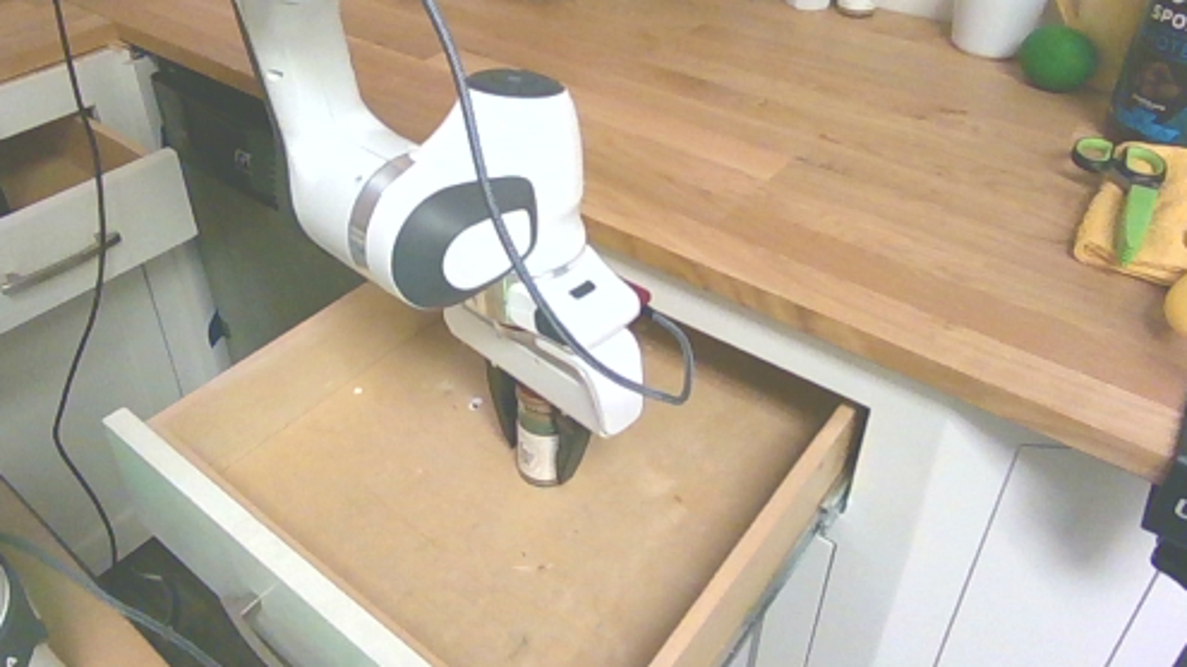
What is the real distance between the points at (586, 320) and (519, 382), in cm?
15.6
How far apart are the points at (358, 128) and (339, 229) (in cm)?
7.8
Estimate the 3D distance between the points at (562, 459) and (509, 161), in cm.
27.9
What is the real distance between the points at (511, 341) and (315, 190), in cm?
20.6
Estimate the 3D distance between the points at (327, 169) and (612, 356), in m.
0.234
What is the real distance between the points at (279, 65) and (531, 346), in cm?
28.4
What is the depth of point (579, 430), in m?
0.744
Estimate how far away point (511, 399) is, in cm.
77.7
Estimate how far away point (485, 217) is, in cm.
56.6
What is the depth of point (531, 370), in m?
0.721
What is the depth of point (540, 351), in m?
0.705
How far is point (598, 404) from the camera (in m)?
0.659
